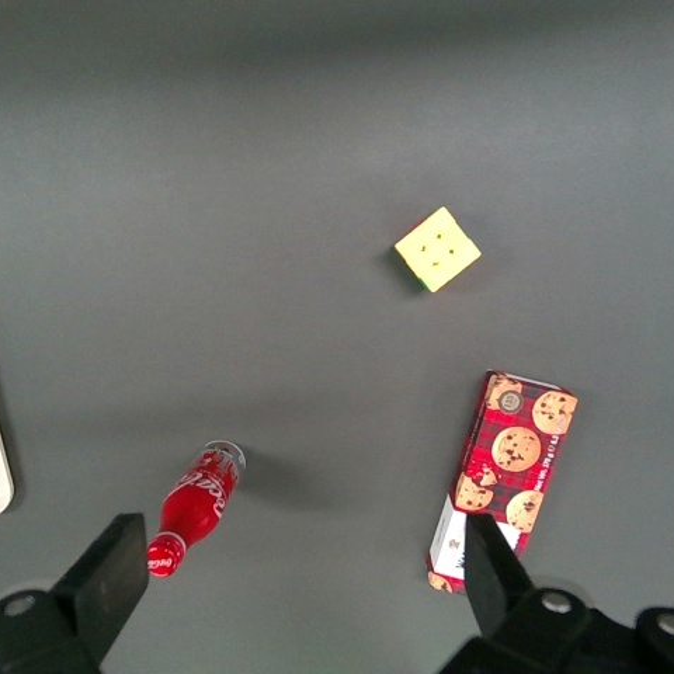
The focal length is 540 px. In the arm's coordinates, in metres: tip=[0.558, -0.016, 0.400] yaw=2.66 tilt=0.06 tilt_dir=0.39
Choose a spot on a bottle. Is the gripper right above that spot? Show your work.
Bottle: at (194, 504)
Spot straight below the gripper: (340, 320)
Error right in the image ≈ -0.128 m
Error up in the image ≈ -0.146 m
Image right, in the arm's axes = (cos(yaw), sin(yaw)) = (cos(2.66), sin(2.66)) = (-0.886, 0.463)
Image up, in the arm's axes = (-sin(yaw), cos(yaw)) = (-0.463, -0.886)
Move = error right * image right + error up * image up = -0.128 * (-0.886, 0.463) + (-0.146) * (-0.463, -0.886) = (0.181, 0.070) m
Target = tip + move = (0.558, -0.016) + (0.181, 0.070) = (0.739, 0.054) m
Length of the move = sqrt(0.181^2 + 0.070^2) = 0.194 m
Lined up (within 0.02 m)? 0.194 >= 0.02, so no
